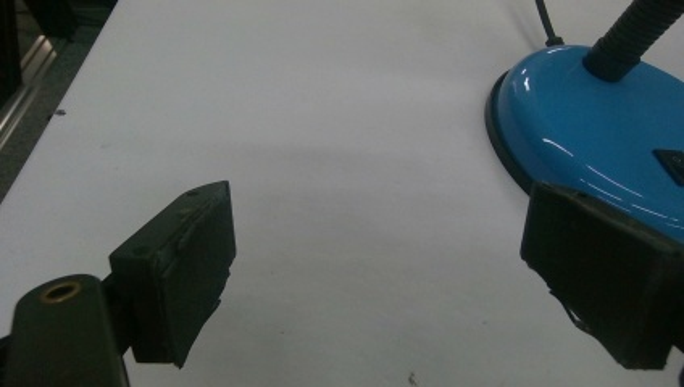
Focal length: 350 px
Q1. whats closer to the camera the black gooseneck near (634,33) or pixel (463,347)
A1. That would be pixel (463,347).

Q2. From this vantage point, how far off is pixel (550,312) (cm)?
A2. It's 14.3 cm away.

Q3. What is the true 3D distance from pixel (141,144) to the black gooseneck near (634,33) (cm)?
A3. Approximately 25.3 cm.

Q4. Find the depth of pixel (163,50). [cm]
A4. 19.8 cm from the camera.

